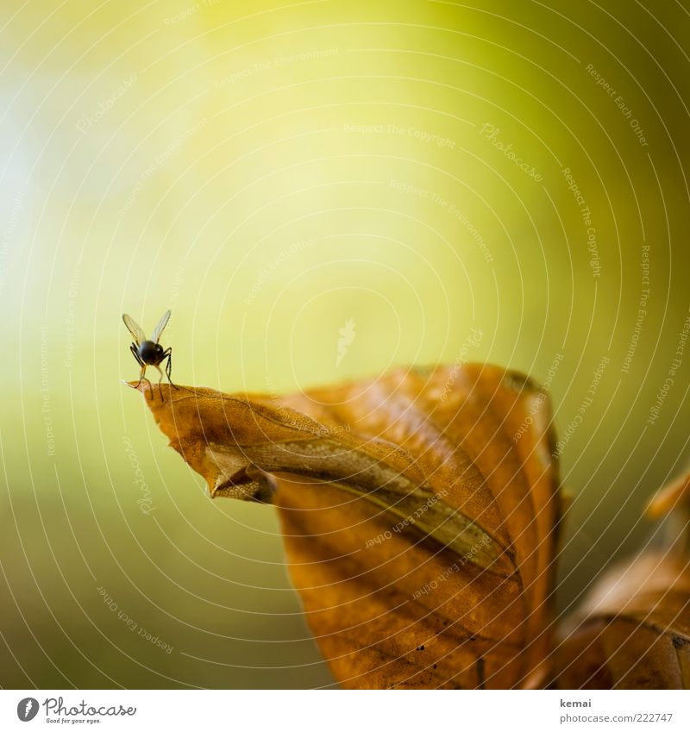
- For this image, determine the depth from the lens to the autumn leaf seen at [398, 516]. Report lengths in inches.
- 3.7in
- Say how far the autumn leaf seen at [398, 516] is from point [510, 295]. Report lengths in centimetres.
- 2.8cm
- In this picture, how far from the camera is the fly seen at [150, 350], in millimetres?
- 102mm
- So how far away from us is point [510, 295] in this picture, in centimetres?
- 11.1cm
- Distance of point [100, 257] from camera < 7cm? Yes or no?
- No
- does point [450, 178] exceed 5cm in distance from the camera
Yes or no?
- Yes
